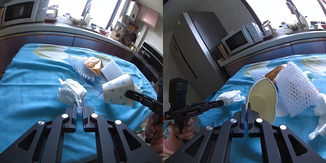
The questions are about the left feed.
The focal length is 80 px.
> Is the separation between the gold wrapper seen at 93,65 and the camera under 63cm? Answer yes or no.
Yes.
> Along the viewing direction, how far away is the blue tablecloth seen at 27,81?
16.2cm.
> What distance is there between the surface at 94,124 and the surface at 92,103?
12.1cm.
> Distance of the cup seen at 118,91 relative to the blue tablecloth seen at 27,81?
21.9cm.
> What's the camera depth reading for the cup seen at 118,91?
16.0cm.
